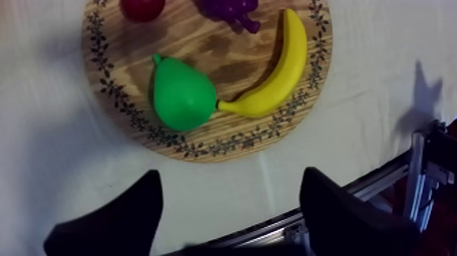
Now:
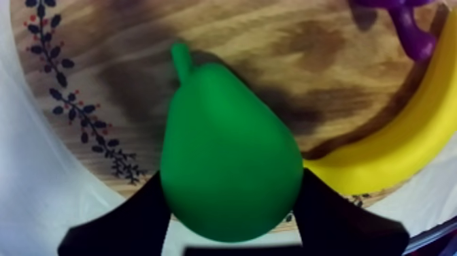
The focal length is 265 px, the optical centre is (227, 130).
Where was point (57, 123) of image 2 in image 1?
[102, 97]
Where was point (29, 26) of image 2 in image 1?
[92, 49]
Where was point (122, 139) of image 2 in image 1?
[136, 102]
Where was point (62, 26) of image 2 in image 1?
[108, 48]
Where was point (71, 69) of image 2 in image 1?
[112, 68]
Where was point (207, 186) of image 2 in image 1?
[176, 91]
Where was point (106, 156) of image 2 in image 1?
[127, 114]
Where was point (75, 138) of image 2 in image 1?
[111, 105]
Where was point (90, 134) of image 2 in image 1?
[119, 102]
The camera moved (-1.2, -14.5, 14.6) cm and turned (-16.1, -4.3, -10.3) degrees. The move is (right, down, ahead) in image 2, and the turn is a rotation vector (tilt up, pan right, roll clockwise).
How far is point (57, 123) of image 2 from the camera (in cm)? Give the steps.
Match in image 1: (102, 97)
Lens distortion: too large to triangulate
Depth ≈ 14.0 cm
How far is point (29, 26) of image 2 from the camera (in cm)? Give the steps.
Match in image 1: (92, 49)
Lens distortion: too large to triangulate
Depth ≈ 10.4 cm
